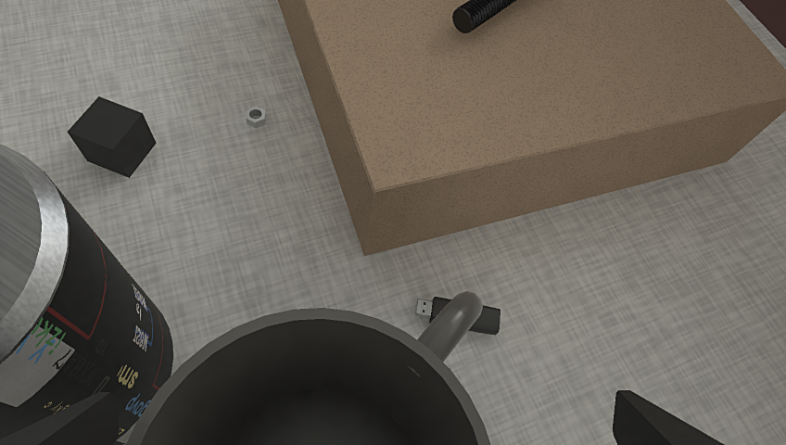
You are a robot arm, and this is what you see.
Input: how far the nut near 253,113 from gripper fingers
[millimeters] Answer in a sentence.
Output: From the fingertips, the distance to the nut near 253,113 comes to 207 millimetres.
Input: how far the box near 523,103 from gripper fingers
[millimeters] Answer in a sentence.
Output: From the fingertips, the distance to the box near 523,103 comes to 162 millimetres.
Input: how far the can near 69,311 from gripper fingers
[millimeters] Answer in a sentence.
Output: From the fingertips, the distance to the can near 69,311 comes to 77 millimetres.
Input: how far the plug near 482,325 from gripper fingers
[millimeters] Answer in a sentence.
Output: From the fingertips, the distance to the plug near 482,325 comes to 130 millimetres.
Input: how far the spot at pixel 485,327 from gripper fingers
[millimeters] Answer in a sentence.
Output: From the fingertips, the distance to the spot at pixel 485,327 comes to 131 millimetres.
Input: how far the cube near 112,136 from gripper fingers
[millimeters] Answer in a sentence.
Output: From the fingertips, the distance to the cube near 112,136 comes to 193 millimetres.
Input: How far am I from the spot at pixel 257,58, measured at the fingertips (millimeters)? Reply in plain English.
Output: Straight-line range from the fingertips to the spot at pixel 257,58: 243 millimetres.
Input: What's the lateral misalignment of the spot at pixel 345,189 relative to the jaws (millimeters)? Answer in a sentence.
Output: The lateral offset of the spot at pixel 345,189 from the gripper fingertips is 20 millimetres to the left.
